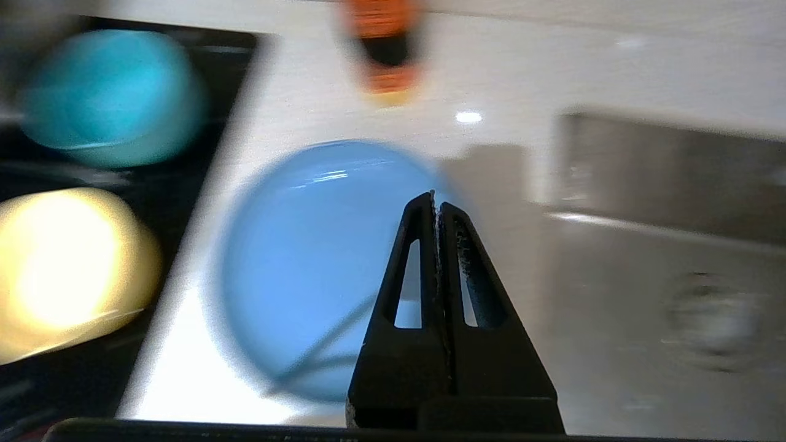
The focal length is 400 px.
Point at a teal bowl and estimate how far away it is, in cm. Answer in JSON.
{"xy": [110, 95], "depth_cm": 37.1}
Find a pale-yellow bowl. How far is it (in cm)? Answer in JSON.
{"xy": [61, 271], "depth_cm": 31.9}
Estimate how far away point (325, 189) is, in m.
0.334
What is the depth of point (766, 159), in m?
0.328
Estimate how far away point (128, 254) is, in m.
0.309
